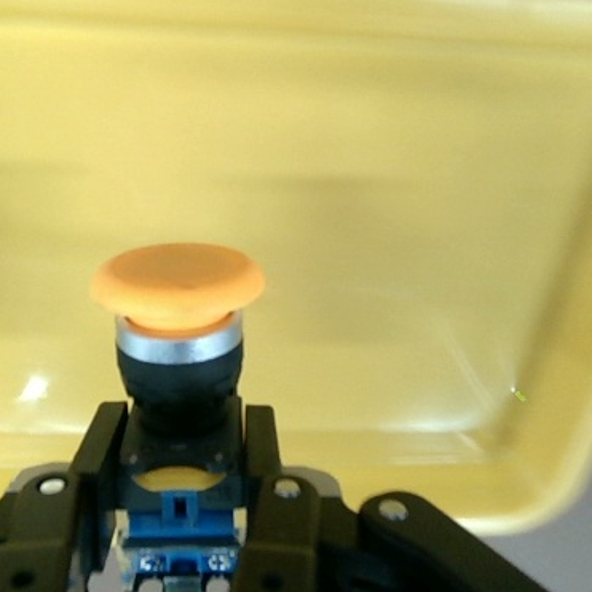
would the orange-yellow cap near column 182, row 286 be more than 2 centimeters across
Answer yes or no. Yes.
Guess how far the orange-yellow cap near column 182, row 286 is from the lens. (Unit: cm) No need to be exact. 14 centimeters or so.
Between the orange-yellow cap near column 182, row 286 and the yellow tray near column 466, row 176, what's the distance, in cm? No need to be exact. Best guess: 16 centimeters.
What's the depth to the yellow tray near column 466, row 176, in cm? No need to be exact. It's roughly 25 centimeters from the lens.
